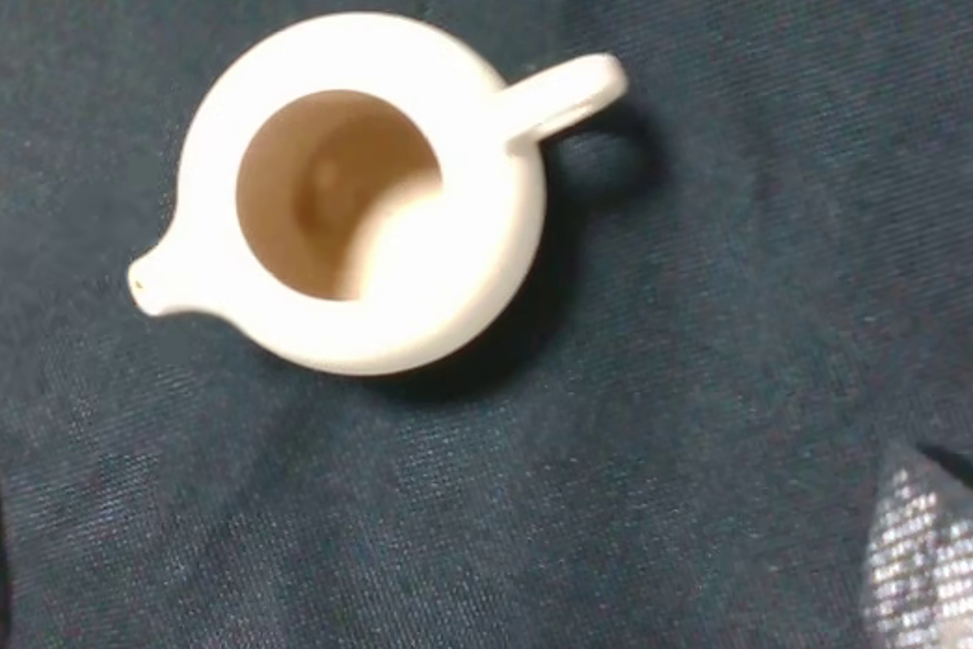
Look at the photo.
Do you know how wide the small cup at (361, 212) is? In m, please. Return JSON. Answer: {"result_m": 0.084}
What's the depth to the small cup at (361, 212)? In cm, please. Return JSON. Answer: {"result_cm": 30.4}
